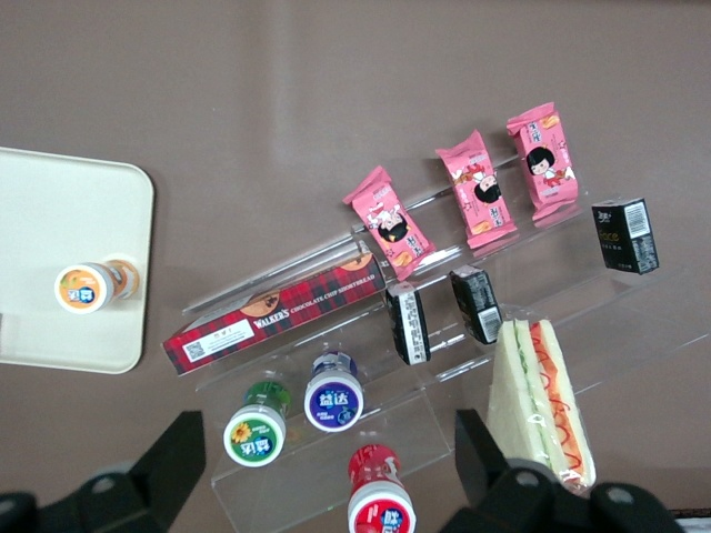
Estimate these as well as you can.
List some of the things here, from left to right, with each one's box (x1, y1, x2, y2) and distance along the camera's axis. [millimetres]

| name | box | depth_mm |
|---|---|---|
| white tray | [0, 148, 154, 373] | 524 |
| orange-labeled white bottle | [54, 260, 139, 314] | 455 |
| red plaid cookie box | [162, 253, 385, 374] | 439 |
| clear acrylic display stand | [187, 165, 705, 533] | 576 |
| blue-capped bottle | [304, 351, 364, 432] | 391 |
| pink snack packet | [343, 167, 435, 281] | 477 |
| small black box | [385, 282, 431, 364] | 412 |
| pink snack packet | [435, 130, 517, 249] | 485 |
| small black box | [449, 265, 502, 344] | 413 |
| wrapped sandwich | [487, 320, 595, 492] | 350 |
| pink snack packet | [507, 102, 579, 221] | 477 |
| small black box | [592, 199, 659, 274] | 420 |

